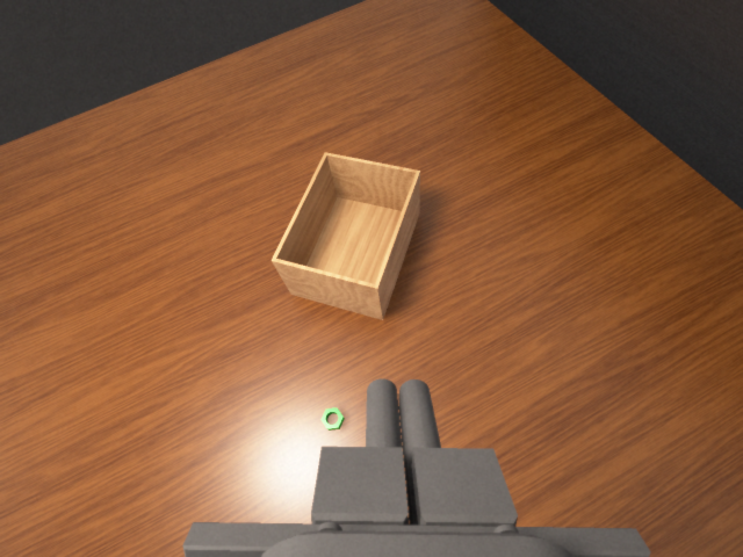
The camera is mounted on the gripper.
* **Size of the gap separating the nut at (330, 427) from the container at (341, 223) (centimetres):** 10.6cm
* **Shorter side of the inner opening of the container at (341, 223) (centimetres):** 10.5cm
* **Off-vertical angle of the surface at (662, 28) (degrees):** 0°
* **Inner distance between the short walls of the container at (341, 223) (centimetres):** 14.2cm
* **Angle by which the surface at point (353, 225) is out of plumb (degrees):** 90°
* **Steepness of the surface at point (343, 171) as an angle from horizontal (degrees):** 90°
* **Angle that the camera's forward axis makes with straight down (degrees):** 28°
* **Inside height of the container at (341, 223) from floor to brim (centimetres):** 7.6cm
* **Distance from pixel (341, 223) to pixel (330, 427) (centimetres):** 24.6cm
